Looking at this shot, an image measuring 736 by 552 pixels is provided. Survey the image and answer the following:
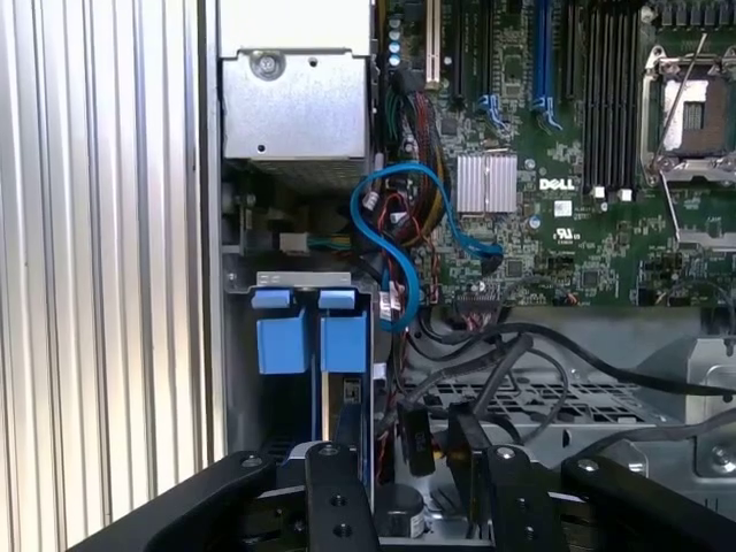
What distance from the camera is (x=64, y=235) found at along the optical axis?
1.179 ft

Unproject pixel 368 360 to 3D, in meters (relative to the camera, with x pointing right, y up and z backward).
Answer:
(0.001, -0.038, -0.220)

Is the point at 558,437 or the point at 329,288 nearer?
the point at 329,288

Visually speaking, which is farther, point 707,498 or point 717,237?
point 717,237

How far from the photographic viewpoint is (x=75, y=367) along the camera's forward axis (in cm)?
36.6

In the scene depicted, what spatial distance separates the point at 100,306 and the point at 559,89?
39.3 centimetres

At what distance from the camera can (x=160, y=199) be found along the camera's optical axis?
0.360 meters

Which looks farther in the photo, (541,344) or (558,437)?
(541,344)

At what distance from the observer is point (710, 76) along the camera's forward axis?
0.335m

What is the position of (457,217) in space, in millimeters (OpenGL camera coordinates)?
(68, 48, -344)

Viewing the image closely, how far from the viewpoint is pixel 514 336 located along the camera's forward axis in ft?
1.176

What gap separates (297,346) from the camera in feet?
0.703

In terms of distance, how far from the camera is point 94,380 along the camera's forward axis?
14.47 inches

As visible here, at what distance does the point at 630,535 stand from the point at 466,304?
254 mm

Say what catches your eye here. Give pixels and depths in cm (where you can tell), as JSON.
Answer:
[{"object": "motherboard", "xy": [553, 174], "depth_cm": 34.1}, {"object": "perforated metal panel", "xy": [541, 397], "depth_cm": 32.4}, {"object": "small black plug", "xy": [414, 443]}, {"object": "looping blue cable", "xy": [361, 222]}]

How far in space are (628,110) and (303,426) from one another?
332 millimetres

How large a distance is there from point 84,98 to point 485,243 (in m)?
0.332

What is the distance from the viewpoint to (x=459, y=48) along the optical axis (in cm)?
33.2
